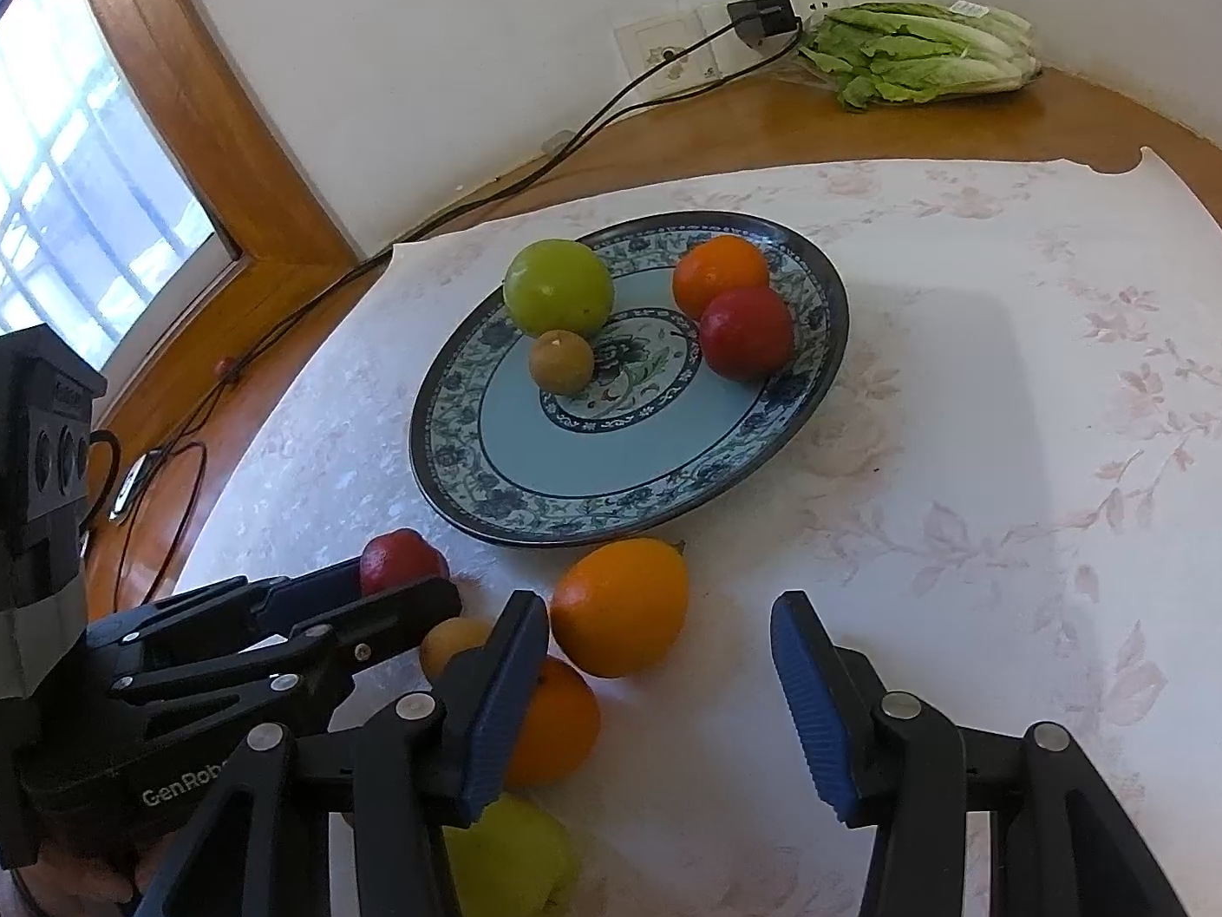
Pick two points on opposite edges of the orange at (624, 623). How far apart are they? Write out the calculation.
True size ≈ 3.1 cm
Edges: (605, 544), (637, 671)
Size in pixels = sqrt((637 - 605)^2 + (671 - 544)^2) = 131 px
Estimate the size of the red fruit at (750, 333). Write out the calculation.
True size ≈ 2.9 cm
Edges: (700, 338), (793, 329)
Size in pixels = sqrt((793 - 700)^2 + (338 - 329)^2) = 93 px
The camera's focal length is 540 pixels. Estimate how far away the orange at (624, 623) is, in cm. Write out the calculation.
Depth = focal length * true size / size in pixels = 540 * 3.1 / 131 = 12.8 cm
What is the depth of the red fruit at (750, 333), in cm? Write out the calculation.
Depth = focal length * true size / size in pixels = 540 * 2.9 / 93 = 16.8 cm
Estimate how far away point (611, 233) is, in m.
0.245
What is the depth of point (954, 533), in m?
0.128
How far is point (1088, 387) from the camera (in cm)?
13.2
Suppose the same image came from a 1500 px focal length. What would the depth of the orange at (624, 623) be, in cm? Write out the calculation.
Depth = focal length * true size / size in pixels = 1500 * 3.1 / 131 = 35.5 cm
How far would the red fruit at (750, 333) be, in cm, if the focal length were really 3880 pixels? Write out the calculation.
Depth = focal length * true size / size in pixels = 3880 * 2.9 / 93 = 121.0 cm
